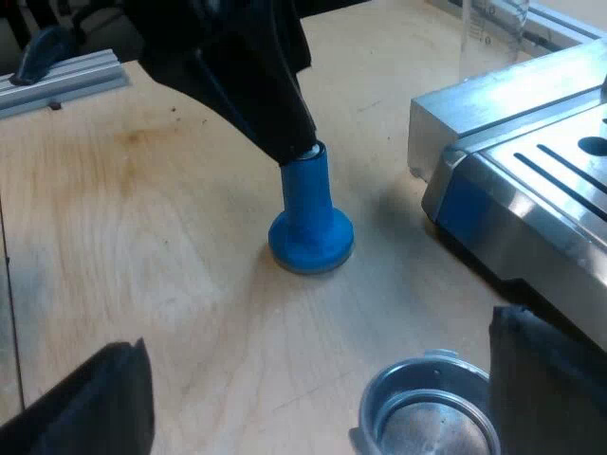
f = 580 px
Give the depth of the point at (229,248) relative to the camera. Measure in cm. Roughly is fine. About 35 cm
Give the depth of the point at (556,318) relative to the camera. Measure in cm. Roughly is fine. About 29 cm
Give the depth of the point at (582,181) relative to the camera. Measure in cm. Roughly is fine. About 29 cm
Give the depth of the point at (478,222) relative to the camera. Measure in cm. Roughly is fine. About 30 cm
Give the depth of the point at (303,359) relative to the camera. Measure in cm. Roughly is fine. About 29 cm
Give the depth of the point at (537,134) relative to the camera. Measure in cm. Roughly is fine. About 32 cm
